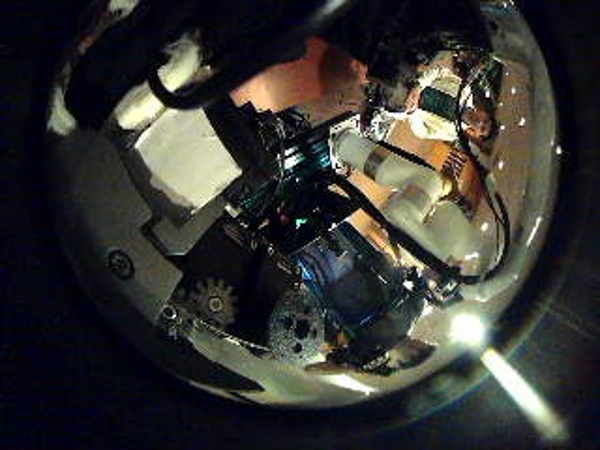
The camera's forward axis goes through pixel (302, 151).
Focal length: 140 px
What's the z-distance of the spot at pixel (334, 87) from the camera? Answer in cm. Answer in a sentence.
Relative to the camera, the spot at pixel (334, 87) sits at a depth of 29.2 cm.
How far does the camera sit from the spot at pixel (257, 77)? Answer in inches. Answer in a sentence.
The range from the camera to the spot at pixel (257, 77) is 8.3 in.
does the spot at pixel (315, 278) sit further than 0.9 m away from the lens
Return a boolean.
False
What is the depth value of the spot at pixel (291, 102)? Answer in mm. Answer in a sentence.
Measured from the camera, the spot at pixel (291, 102) is 262 mm away.
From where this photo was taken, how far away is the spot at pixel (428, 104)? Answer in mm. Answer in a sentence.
The distance between the lens and the spot at pixel (428, 104) is 758 mm.
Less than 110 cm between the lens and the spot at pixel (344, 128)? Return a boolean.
True
